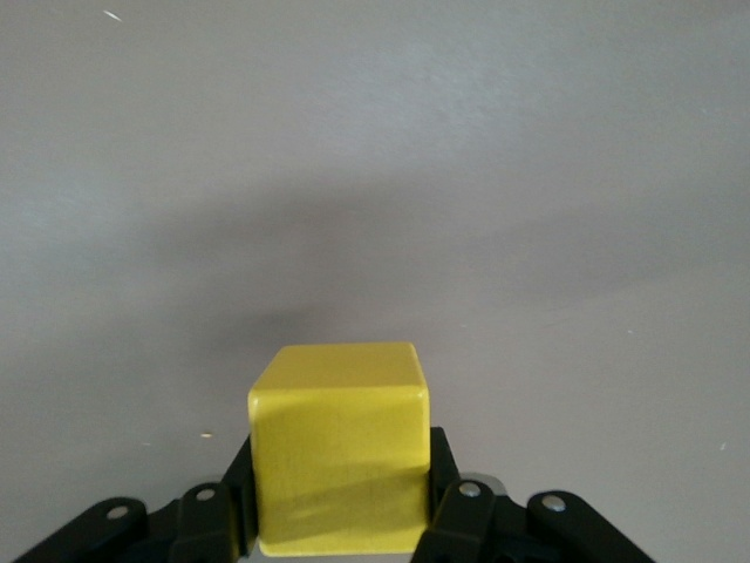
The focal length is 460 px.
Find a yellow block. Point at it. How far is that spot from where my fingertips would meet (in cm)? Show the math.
Where the fingertips would meet: at (348, 448), depth ≈ 16.4 cm
Yellow block: at (340, 411), depth ≈ 12.1 cm
Ahead = object depth - fingertip depth = 12.1 - 16.4 = -4.3 cm
Right of the fingertips ≈ 0.1 cm
Down from the fingertips ≈ -2.6 cm
Straight-line distance = √(ahead² + right² + down²) = √((-4.3)² + 0.1² + (-2.6)²) = 5.0 cm
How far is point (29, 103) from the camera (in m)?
0.27
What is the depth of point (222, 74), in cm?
26.5
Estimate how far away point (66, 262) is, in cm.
29.4
